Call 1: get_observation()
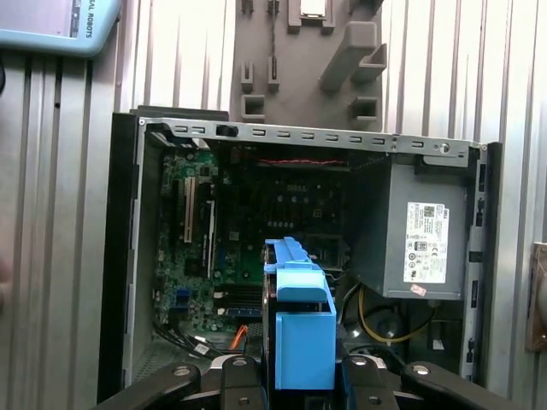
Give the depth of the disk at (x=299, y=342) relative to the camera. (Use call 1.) 113 mm
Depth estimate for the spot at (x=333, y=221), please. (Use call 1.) 458 mm
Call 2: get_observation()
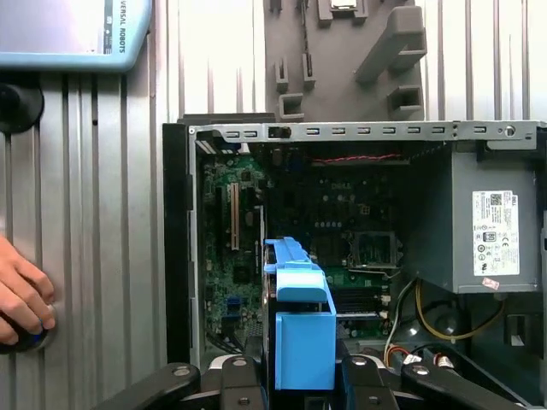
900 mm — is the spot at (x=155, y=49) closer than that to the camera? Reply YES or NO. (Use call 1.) YES
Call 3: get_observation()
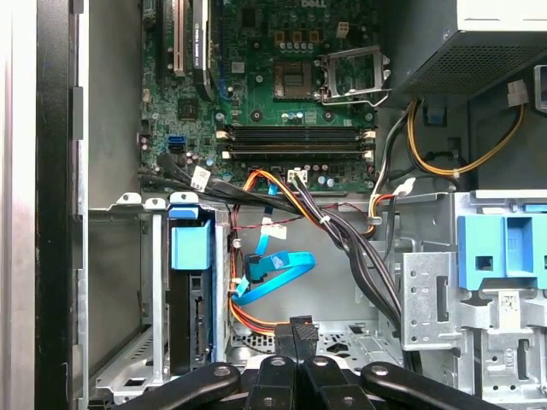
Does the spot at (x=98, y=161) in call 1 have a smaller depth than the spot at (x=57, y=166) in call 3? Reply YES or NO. NO
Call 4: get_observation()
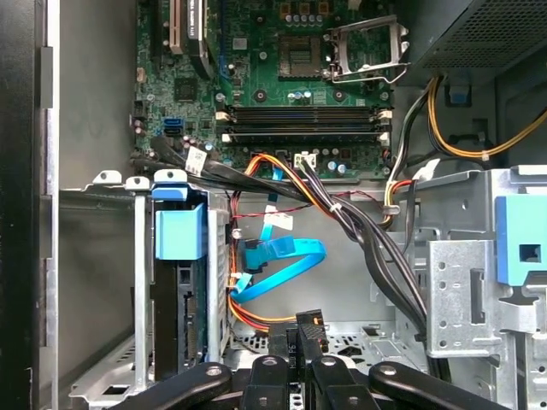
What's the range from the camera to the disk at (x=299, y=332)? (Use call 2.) 114 mm
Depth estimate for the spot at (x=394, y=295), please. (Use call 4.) 212 mm
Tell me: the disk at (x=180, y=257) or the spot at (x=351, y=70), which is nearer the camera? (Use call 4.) the disk at (x=180, y=257)
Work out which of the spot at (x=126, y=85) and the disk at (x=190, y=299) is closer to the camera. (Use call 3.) the disk at (x=190, y=299)
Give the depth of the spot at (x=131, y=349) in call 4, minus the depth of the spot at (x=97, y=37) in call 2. -184 mm
